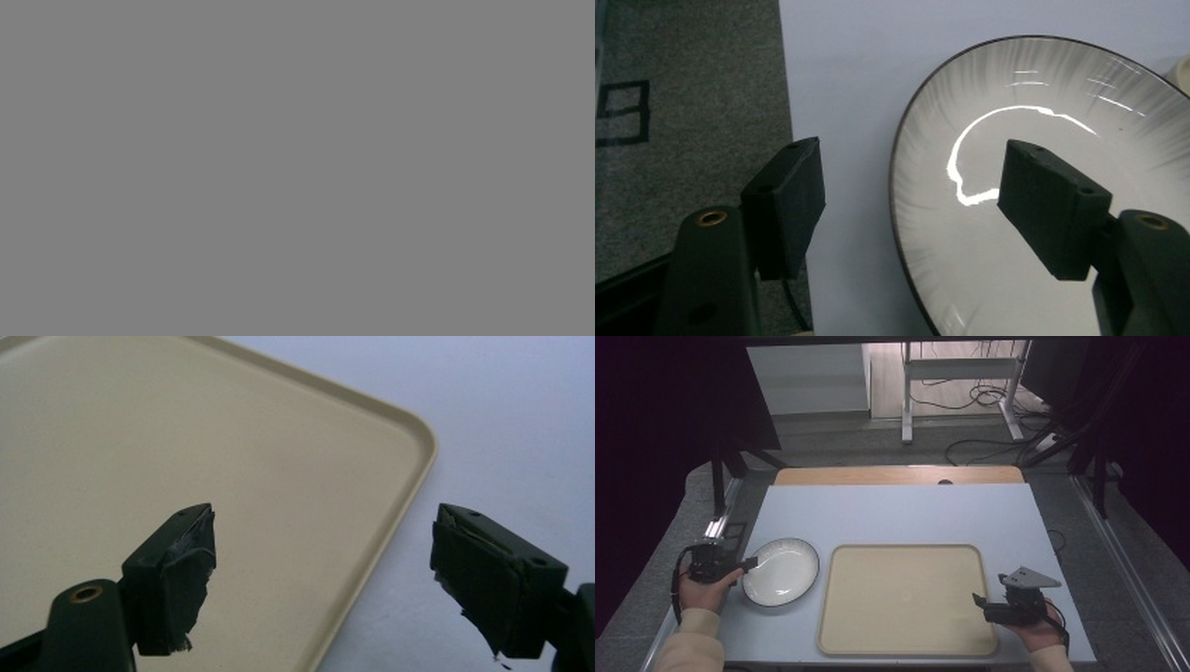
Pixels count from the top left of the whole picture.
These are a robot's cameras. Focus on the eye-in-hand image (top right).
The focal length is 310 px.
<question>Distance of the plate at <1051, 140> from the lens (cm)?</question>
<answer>Roughly 16.6 cm</answer>
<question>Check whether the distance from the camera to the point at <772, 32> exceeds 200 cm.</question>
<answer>No</answer>
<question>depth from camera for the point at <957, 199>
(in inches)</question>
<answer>Roughly 5.7 in</answer>
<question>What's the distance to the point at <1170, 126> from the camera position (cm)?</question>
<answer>Roughly 16.3 cm</answer>
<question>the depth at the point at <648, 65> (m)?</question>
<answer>Roughly 0.867 m</answer>
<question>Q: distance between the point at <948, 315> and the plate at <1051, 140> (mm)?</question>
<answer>Roughly 108 mm</answer>
